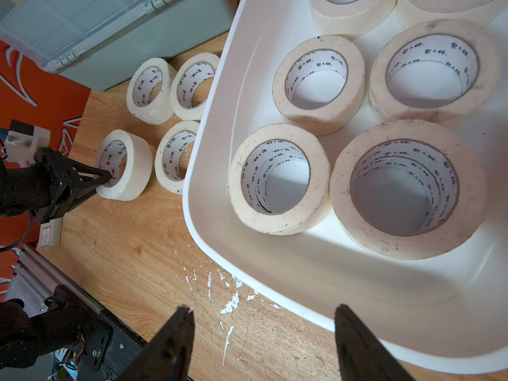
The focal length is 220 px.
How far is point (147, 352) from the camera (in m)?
0.069
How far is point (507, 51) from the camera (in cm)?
23.6
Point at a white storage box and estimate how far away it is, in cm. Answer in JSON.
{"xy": [464, 310], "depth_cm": 19.3}
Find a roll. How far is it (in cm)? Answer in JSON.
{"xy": [414, 146], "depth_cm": 20.4}
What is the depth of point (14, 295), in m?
0.543
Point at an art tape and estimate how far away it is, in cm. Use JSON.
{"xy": [123, 146], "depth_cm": 41.4}
